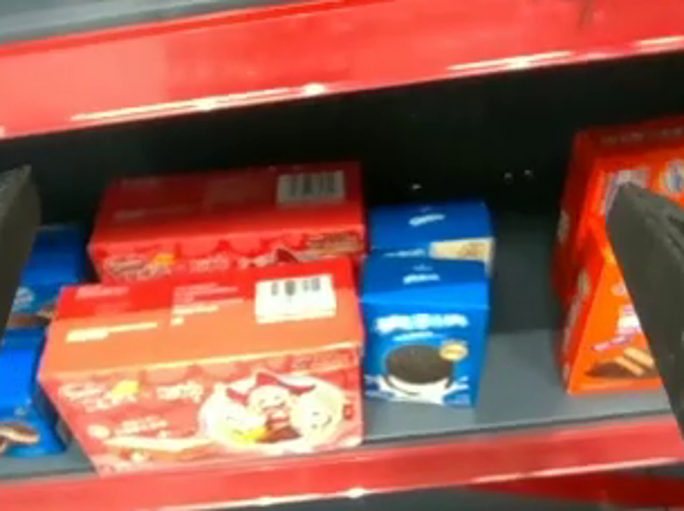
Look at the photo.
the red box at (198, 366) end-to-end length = 220 mm.
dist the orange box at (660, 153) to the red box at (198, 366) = 378 mm.
